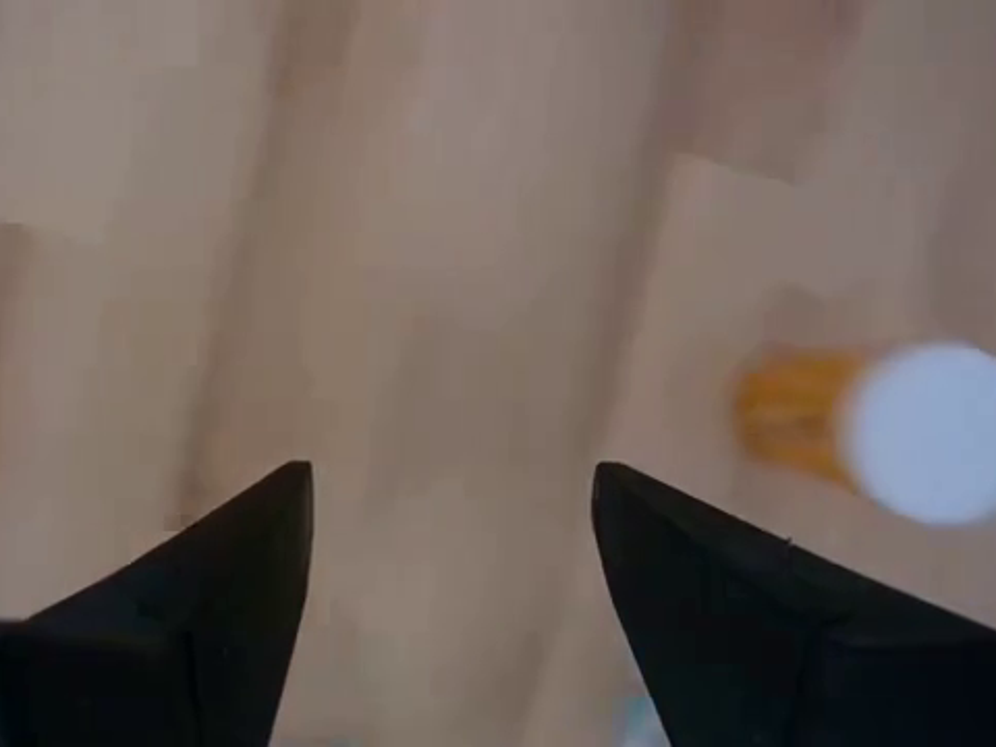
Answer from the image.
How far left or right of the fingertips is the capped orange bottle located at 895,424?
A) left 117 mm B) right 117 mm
B
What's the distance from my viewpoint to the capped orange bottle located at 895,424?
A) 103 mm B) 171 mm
B
